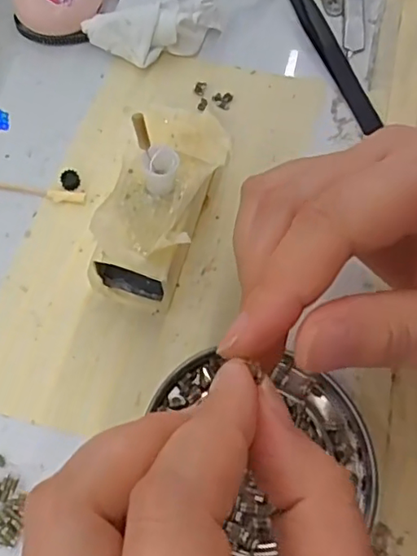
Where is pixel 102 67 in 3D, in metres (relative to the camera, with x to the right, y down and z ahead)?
(-0.056, -0.112, 0.288)

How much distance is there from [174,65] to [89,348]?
0.155 m

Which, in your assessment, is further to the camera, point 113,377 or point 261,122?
point 261,122

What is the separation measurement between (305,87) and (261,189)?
13.1cm

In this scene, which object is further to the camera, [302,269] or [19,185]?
[19,185]

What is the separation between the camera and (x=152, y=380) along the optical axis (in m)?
0.229

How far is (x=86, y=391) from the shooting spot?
0.226m

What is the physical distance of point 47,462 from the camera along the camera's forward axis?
0.710 feet

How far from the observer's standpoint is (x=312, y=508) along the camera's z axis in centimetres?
13.4

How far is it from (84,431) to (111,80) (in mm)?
173

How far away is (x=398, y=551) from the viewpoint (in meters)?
0.213

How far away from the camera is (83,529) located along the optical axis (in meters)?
0.114

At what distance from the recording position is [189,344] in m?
0.235

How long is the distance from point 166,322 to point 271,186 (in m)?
0.081

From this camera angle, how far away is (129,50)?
283mm

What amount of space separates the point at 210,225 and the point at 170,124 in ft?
0.161

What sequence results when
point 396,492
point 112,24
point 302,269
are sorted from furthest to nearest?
point 112,24, point 396,492, point 302,269

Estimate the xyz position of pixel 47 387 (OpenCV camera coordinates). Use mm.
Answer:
(-63, 42, 225)

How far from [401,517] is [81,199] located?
173mm

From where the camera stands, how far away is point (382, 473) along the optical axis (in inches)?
8.70

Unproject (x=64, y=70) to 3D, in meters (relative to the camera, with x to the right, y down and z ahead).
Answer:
(-0.077, -0.112, 0.291)

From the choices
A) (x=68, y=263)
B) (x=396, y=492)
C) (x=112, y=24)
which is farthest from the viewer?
(x=112, y=24)

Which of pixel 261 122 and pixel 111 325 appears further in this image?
pixel 261 122
